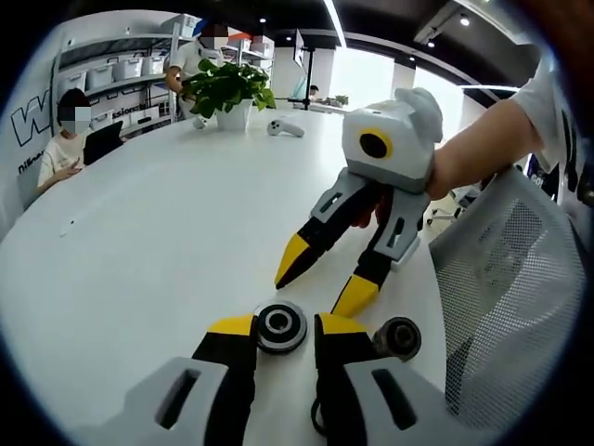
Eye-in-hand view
<question>I'm checking: pixel column 161, row 159 further than 200 millimetres from the camera? (Y/N)</question>
<answer>Y</answer>
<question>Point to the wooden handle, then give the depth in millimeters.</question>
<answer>not found</answer>
<question>distance camera the potted plant
Give it in millimeters. Leave out the unit.</question>
<answer>530</answer>
<question>Pixel column 300, row 373 is how far from the camera (millimeters)? Leave out the unit.</question>
<answer>115</answer>
